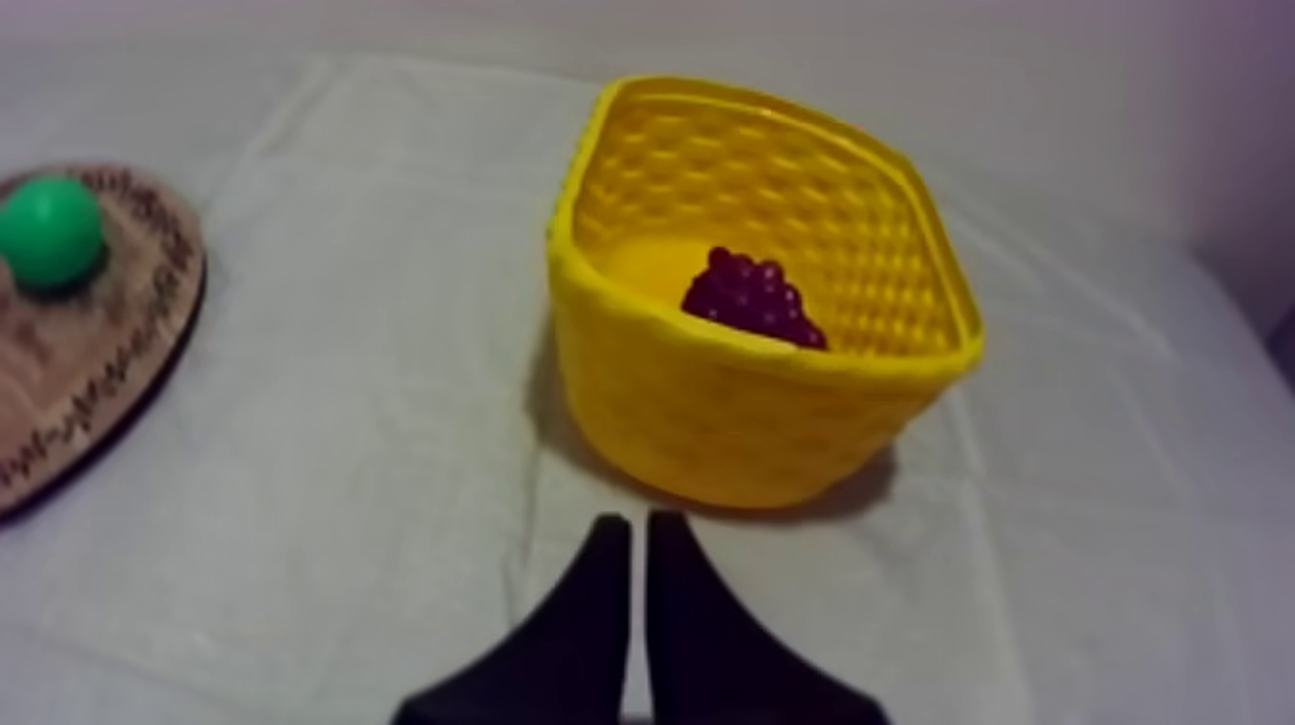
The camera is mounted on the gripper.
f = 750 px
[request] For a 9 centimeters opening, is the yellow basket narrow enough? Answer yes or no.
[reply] No
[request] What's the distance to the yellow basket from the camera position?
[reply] 27.6 centimeters
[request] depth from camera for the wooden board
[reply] 30.1 centimeters
